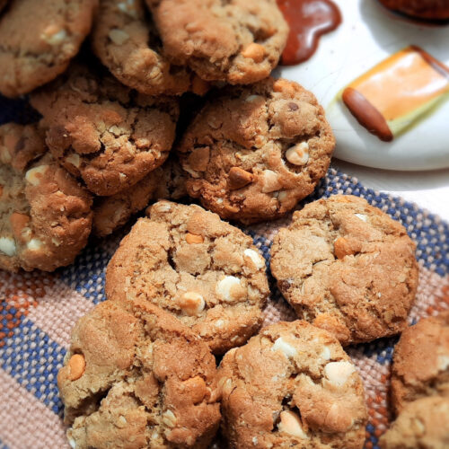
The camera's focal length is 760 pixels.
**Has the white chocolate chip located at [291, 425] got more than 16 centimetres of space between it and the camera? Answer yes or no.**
Yes

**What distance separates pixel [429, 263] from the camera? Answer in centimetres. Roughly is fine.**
32 centimetres

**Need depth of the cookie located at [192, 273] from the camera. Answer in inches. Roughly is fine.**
13 inches

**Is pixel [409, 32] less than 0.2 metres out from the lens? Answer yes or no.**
No

